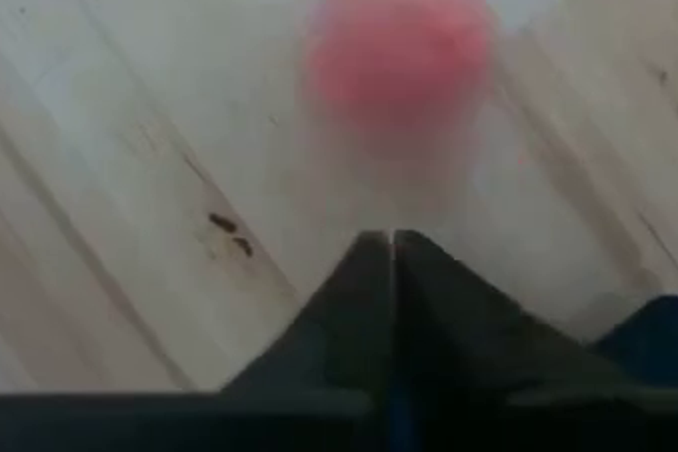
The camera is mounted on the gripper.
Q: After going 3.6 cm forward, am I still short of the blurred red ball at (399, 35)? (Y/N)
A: N.
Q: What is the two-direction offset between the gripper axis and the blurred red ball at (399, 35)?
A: Right 0.2 cm, then up 3.3 cm.
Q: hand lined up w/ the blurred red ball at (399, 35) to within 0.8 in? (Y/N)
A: N.
